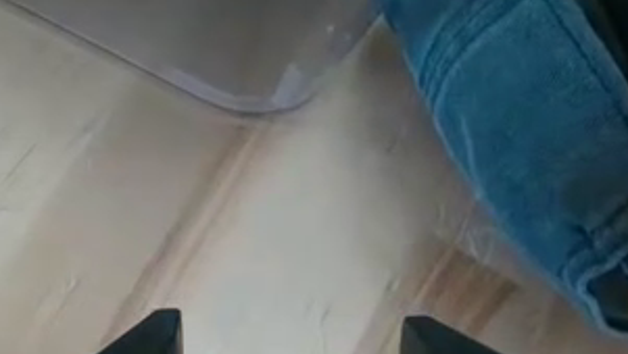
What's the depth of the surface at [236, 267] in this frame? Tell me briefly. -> Estimated at 20.1 cm.
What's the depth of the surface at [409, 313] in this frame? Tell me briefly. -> Estimated at 21.5 cm.
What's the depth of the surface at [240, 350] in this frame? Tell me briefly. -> Estimated at 19.0 cm.
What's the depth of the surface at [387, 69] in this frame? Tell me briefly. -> Estimated at 25.4 cm.
